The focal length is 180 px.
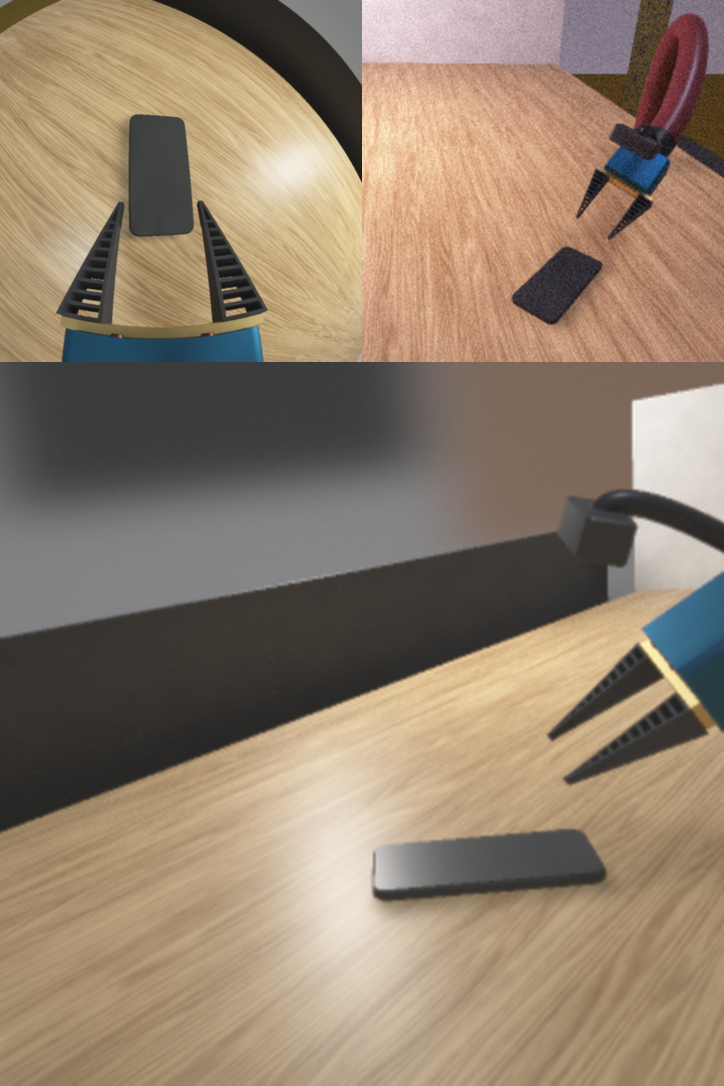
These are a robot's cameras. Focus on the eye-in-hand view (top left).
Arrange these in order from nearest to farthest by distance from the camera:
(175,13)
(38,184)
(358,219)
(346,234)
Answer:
(38,184) → (346,234) → (175,13) → (358,219)

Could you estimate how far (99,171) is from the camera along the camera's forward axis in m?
0.195

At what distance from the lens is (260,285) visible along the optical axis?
0.719ft

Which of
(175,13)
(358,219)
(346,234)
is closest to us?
(346,234)

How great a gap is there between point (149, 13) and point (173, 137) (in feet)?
1.245

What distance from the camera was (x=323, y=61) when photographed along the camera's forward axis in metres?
0.329

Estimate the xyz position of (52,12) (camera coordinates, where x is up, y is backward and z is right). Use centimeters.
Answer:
(44.5, -24.4, -31.1)

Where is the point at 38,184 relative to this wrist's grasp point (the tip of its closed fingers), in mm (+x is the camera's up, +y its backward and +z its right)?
(12, -41, -149)

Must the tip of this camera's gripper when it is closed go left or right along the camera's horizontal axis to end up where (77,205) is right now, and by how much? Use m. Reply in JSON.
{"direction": "left", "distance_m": 0.099}

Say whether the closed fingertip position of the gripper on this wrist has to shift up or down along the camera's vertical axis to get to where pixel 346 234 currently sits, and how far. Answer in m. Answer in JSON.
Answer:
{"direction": "down", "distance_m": 0.118}

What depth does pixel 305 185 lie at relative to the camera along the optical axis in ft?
0.976

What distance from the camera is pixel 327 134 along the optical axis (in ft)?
1.281

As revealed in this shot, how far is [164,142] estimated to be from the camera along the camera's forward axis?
220 mm

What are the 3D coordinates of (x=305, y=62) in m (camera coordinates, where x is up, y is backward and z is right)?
(0.331, -0.368, 0.371)

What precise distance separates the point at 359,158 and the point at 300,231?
1.710ft

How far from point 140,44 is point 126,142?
0.217m

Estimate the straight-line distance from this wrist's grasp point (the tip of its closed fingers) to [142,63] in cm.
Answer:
25.2

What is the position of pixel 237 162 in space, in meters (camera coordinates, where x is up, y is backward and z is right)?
(0.026, -0.255, 0.081)

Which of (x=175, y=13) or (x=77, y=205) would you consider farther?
(x=175, y=13)

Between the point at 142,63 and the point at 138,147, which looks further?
the point at 142,63

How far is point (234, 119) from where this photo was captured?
27.8 cm

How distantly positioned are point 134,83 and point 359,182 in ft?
2.389

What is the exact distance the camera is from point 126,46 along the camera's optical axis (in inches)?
10.24

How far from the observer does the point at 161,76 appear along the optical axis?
0.850 feet

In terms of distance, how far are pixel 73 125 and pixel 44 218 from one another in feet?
0.396

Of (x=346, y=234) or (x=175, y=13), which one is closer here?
(x=346, y=234)

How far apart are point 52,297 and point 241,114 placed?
375 mm
